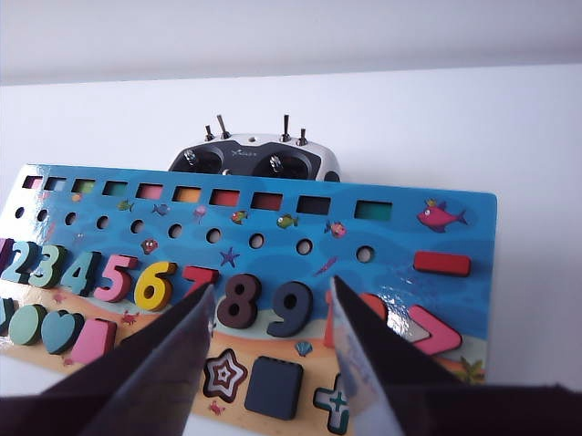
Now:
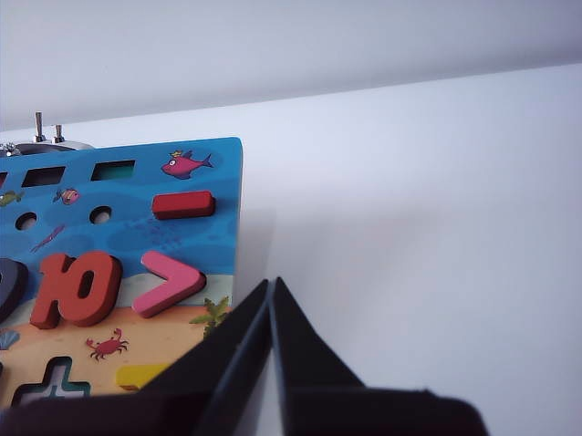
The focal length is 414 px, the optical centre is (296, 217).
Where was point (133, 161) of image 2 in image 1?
[390, 204]
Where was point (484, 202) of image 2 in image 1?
out of view
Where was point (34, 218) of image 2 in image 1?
[309, 244]
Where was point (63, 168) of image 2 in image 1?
[329, 199]
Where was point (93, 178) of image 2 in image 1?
[355, 215]
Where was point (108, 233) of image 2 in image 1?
[373, 274]
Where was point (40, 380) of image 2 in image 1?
[331, 388]
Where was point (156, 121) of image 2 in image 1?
[357, 89]
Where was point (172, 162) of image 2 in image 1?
[427, 212]
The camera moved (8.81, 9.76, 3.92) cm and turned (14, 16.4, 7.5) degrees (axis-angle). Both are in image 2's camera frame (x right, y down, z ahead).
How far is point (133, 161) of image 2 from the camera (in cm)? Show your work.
Same point in image 1: (390, 204)
Lens distortion: small
Without the rotation = (390, 204) rotated by (-14, -16.4, -7.5) degrees = (275, 302)
Parallax in x = 275 − 133 = 142 px
Pixels from centre = 275 − 296 = -21 px
Depth = (focal length × move right − pixels from centre × move ahead) / parallax = (414 × 8.81 − (-21) × 3.92) / 142 = (3647.34 − (-82.32)) / 142 = 3729.66 / 142 = 26.3 cm
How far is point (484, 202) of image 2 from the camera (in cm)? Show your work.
Same point in image 1: out of view, so can't triangulate
Depth ≈ 31.4 cm
